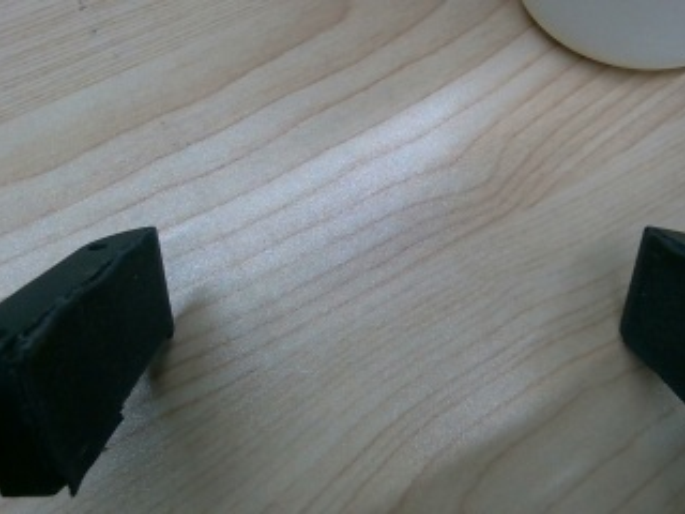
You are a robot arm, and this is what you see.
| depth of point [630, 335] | 0.089 meters. |
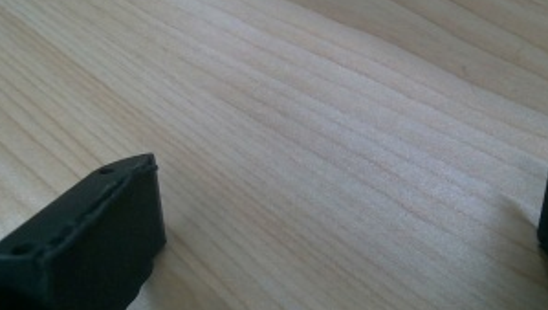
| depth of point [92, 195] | 0.069 meters. |
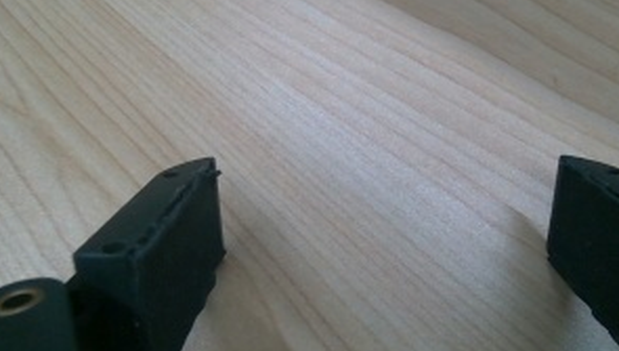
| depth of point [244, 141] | 0.120 meters. |
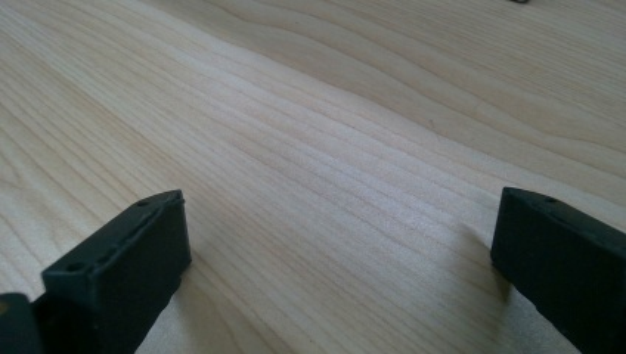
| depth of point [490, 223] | 0.104 meters. |
